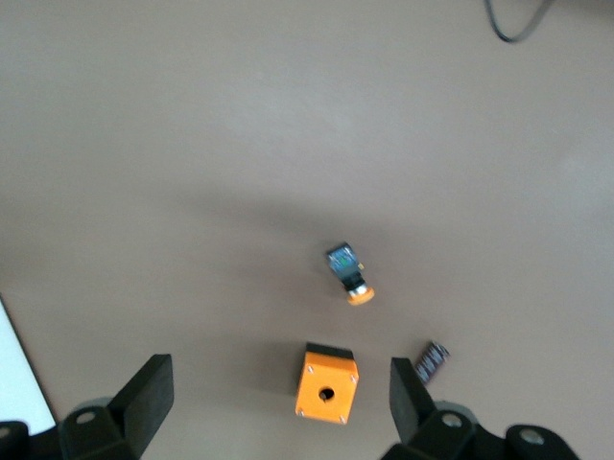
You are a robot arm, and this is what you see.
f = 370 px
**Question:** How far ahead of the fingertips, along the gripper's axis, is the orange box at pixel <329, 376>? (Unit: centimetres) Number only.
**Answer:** 31.0

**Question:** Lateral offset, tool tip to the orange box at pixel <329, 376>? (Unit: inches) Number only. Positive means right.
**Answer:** 1.6

